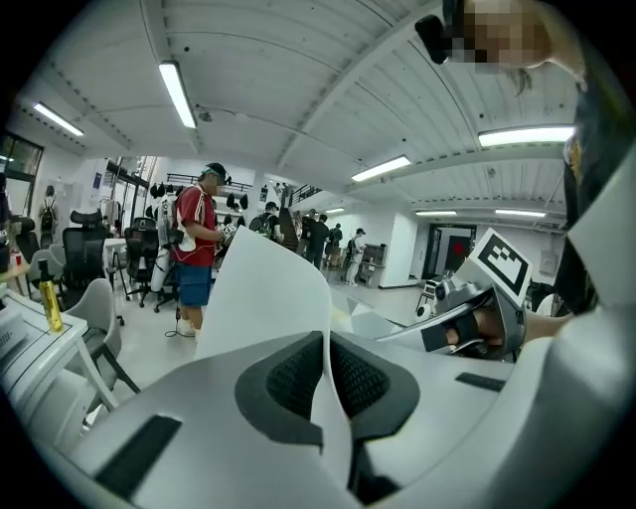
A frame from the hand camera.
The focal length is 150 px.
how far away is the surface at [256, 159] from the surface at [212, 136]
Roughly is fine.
about 45 in
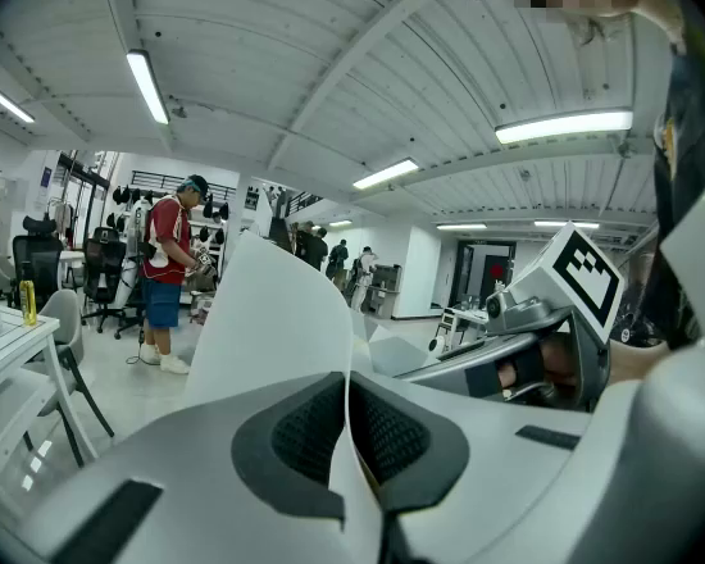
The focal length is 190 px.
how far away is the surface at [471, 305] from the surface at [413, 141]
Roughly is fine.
about 102 in
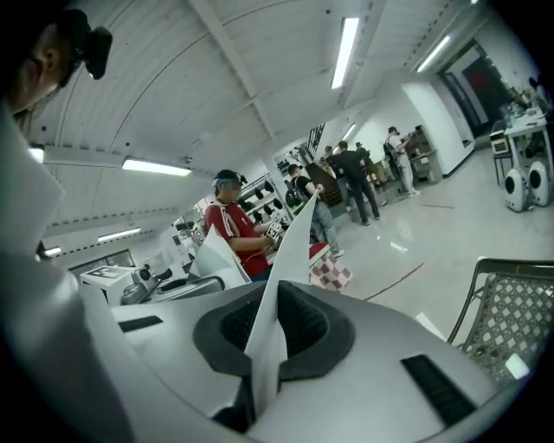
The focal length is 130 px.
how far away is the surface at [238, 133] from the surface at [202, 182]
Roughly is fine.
about 70 in
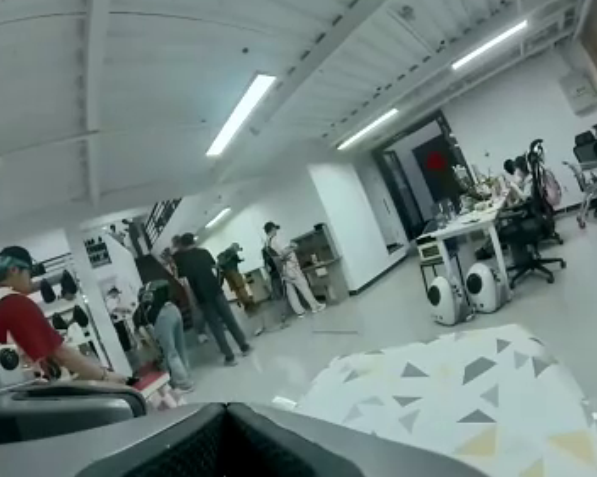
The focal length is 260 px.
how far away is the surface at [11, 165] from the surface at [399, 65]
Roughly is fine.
about 195 in
